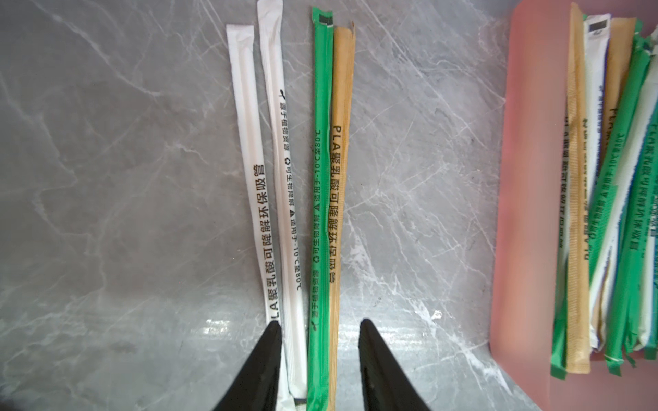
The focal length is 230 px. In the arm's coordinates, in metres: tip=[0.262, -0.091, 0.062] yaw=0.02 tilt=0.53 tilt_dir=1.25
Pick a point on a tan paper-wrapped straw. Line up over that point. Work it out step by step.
Tan paper-wrapped straw: at (343, 35)
Spot straight below the gripper: (310, 295)
Offset right in the picture ≈ 0.021 m
Offset up in the picture ≈ 0.150 m
Picture right, in the arm's axes = (cos(yaw), sin(yaw)) = (cos(0.02), sin(0.02)) = (1.000, 0.020)
Picture up, in the arm's axes = (-sin(yaw), cos(yaw)) = (-0.020, 1.000)
Move = offset right * picture right + offset up * picture up = 0.021 * (1.000, 0.020) + 0.150 * (-0.020, 1.000) = (0.018, 0.150) m
Target = tip + move = (0.262, -0.091) + (0.018, 0.150) = (0.280, 0.059) m
Length of the move = sqrt(0.018^2 + 0.150^2) = 0.151 m
Lined up to begin with (within 0.02 m)? 0.151 >= 0.02, so no
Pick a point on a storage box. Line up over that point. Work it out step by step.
Storage box: at (531, 161)
Spot straight below the gripper: (310, 295)
Offset right in the picture ≈ 0.137 m
Offset up in the picture ≈ 0.075 m
Picture right, in the arm's axes = (cos(yaw), sin(yaw)) = (cos(0.02), sin(0.02)) = (1.000, 0.020)
Picture up, in the arm's axes = (-sin(yaw), cos(yaw)) = (-0.020, 1.000)
Move = offset right * picture right + offset up * picture up = 0.137 * (1.000, 0.020) + 0.075 * (-0.020, 1.000) = (0.136, 0.078) m
Target = tip + move = (0.262, -0.091) + (0.136, 0.078) = (0.398, -0.013) m
Length of the move = sqrt(0.136^2 + 0.078^2) = 0.157 m
Lined up to begin with (within 0.02 m)? 0.157 >= 0.02, so no
